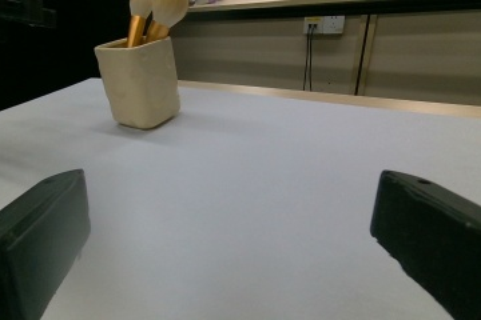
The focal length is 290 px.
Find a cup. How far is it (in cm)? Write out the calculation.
Position in the image: (136, 68)
Opposite edges: (133, 47), (153, 127)
Apparent span = √((153 - 133)² + (127 - 47)²) = 82 px
Physical span ≈ 10.3 cm
Distance from the camera = focal length × physical span / apparent span = 290 × 10.3 / 82 = 36.4 cm
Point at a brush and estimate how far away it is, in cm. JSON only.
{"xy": [170, 16], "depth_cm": 35.3}
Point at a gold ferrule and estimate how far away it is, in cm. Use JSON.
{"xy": [136, 20], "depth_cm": 36.2}
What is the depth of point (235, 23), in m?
1.490
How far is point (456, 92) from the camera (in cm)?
117.9
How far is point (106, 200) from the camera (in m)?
0.269
